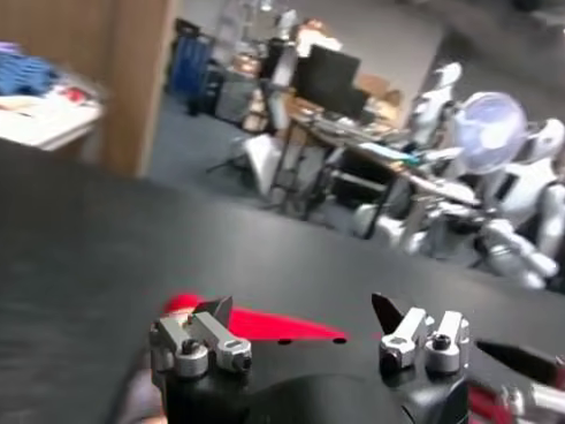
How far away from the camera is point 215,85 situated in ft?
20.20

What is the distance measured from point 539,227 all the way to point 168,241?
6.424 feet

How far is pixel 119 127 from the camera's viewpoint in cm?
107.8

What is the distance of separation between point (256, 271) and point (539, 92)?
658.6cm

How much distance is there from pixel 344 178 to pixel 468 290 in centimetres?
359.8

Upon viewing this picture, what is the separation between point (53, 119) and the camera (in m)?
0.75

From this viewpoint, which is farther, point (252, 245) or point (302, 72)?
point (302, 72)

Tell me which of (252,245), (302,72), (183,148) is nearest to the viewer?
(252,245)

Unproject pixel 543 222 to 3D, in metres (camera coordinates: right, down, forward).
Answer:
(1.273, 0.053, 1.801)

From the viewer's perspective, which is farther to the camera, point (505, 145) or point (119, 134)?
point (505, 145)

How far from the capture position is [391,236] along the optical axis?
2.89m

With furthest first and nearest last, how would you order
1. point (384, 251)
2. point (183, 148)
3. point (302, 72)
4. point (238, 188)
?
point (183, 148), point (238, 188), point (302, 72), point (384, 251)

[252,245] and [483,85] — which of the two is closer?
[252,245]

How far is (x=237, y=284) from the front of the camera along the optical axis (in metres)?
0.42

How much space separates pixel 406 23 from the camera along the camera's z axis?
588.0cm

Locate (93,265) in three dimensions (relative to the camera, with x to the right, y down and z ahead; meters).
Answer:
(-0.183, 0.052, 0.368)

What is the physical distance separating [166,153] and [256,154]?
916mm

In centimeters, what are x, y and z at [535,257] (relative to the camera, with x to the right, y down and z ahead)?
(117.7, 21.1, 171.9)

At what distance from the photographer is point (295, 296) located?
443 mm

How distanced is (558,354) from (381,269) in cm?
27.8

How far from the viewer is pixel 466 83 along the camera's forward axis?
5.83m

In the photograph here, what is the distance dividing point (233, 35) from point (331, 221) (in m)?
4.01

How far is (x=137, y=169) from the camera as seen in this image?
1.03m
